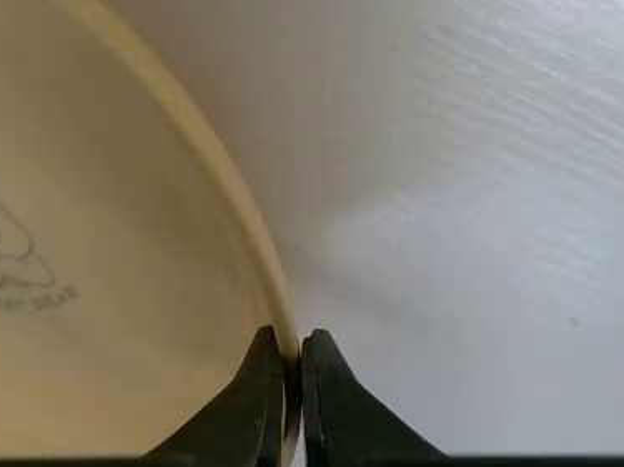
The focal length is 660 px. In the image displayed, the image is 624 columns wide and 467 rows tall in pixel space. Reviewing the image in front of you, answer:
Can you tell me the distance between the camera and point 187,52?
0.153 metres

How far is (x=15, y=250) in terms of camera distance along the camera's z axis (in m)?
0.170

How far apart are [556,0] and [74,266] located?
0.130 m

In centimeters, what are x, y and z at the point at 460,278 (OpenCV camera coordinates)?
(4.0, 1.2, 17.6)

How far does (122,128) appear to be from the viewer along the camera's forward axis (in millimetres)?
146

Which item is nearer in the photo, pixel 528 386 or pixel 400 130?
pixel 400 130

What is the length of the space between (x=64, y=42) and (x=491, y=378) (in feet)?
0.474

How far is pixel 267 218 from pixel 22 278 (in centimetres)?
6.8

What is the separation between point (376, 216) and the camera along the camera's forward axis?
170mm

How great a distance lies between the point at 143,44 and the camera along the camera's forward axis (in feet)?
0.494

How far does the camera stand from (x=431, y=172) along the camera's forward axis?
161 millimetres

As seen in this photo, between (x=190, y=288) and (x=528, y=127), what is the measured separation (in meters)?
0.090

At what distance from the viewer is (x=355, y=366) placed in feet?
0.643

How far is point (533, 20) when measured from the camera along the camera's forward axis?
0.462 ft

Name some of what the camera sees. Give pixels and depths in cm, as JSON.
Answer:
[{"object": "countertop", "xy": [561, 88], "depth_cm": 14.7}]

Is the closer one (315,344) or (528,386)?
(315,344)

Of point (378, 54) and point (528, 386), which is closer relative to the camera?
point (378, 54)

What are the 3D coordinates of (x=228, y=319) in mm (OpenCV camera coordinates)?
(-21, 22, 165)
